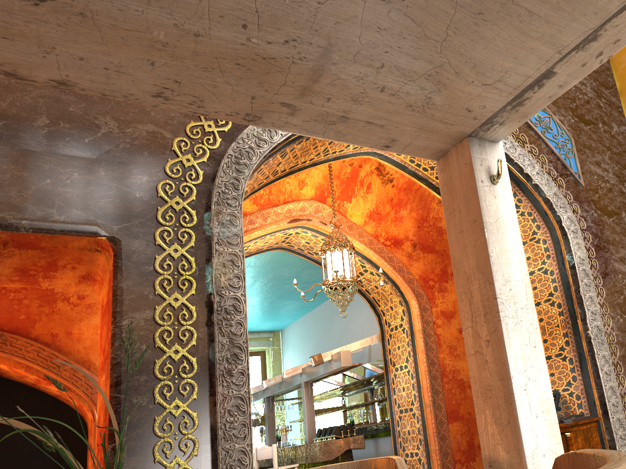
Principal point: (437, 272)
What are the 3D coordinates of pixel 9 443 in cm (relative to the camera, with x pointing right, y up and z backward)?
(-471, -190, -575)

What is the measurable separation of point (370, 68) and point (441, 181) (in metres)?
0.76

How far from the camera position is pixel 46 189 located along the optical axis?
3187mm

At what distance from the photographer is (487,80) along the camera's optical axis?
1.95 metres

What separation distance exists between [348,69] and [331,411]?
1024 centimetres

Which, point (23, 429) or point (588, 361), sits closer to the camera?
point (23, 429)

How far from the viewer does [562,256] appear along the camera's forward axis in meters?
5.95

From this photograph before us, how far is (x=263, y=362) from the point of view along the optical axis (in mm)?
14644

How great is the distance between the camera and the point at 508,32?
1.73m

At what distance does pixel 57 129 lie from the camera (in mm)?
3322

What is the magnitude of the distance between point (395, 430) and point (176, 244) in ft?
19.6

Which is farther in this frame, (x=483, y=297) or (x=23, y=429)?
(x=483, y=297)

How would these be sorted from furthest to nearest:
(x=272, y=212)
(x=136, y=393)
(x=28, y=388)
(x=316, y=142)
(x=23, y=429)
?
(x=272, y=212) → (x=28, y=388) → (x=316, y=142) → (x=136, y=393) → (x=23, y=429)

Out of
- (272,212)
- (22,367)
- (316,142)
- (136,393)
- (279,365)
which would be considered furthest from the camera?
(279,365)

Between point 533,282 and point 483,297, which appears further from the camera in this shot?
point 533,282

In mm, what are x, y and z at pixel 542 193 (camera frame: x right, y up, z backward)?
(1186, 908, -6016)

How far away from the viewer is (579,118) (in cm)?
699

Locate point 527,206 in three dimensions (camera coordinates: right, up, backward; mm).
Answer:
(1038, 767, -6128)

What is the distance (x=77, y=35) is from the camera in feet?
4.76

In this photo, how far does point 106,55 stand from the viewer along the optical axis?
1536 millimetres

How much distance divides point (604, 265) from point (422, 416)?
3656 millimetres

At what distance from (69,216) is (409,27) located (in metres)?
2.67

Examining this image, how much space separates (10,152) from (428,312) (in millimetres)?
6093
